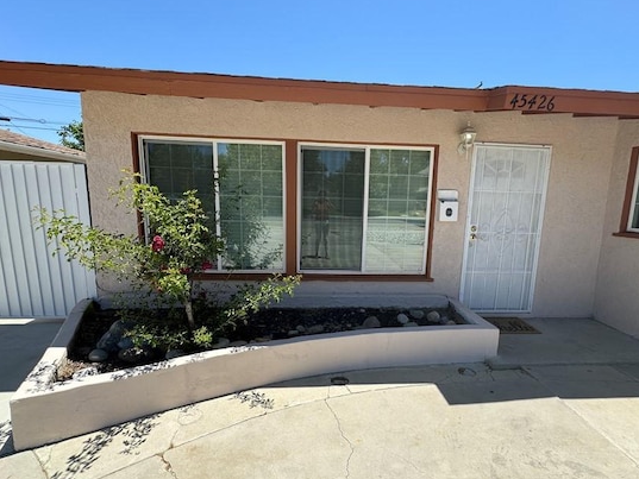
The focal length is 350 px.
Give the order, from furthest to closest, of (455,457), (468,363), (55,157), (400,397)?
1. (55,157)
2. (468,363)
3. (400,397)
4. (455,457)

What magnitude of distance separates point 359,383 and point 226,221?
271cm

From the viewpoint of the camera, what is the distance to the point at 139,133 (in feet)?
14.6

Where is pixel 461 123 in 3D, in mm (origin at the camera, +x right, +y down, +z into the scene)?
(1913, -1564, 4623)

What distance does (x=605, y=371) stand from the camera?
3.63m

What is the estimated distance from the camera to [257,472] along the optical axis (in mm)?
2373

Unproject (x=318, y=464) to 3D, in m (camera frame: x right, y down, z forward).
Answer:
(0.00, 1.59, 2.43)

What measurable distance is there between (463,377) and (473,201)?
98.5 inches

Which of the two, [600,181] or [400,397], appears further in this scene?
[600,181]

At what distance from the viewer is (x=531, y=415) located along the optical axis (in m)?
2.91

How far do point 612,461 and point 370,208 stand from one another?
11.6 feet

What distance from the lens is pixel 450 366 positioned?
3750 mm

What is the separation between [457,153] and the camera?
4.69 m

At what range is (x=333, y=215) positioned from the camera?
193 inches

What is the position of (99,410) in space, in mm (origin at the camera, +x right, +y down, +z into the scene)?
(-1758, 1379, 2887)

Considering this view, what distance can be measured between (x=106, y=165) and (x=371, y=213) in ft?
11.2

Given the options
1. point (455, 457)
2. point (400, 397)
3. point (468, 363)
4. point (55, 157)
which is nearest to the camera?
point (455, 457)

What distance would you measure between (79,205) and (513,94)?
5.32m

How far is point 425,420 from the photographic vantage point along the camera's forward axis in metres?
2.87

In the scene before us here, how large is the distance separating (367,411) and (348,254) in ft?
7.81

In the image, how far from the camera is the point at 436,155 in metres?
4.71

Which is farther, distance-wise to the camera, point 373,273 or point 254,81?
point 373,273
